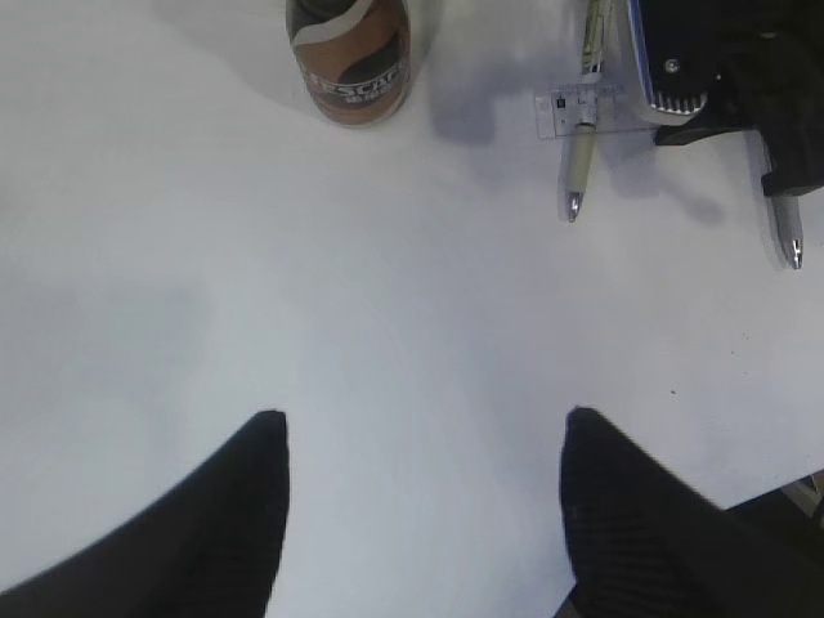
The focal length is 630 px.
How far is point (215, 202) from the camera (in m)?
0.360
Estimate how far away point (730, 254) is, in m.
0.361
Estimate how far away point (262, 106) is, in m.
0.366
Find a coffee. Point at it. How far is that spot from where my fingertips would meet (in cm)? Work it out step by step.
Where the fingertips would meet: pixel (425, 455), depth ≈ 12.0 cm
Coffee: pixel (350, 53), depth ≈ 27.5 cm
Forward = object depth − fingertip depth = 27.5 − 12.0 = 15.5 cm
Right of the fingertips ≈ -2.9 cm
Down from the fingertips ≈ -13.3 cm
Total distance = √(forward² + right² + down²) = √(15.5² + (-2.9)² + (-13.3)²) = 20.6 cm
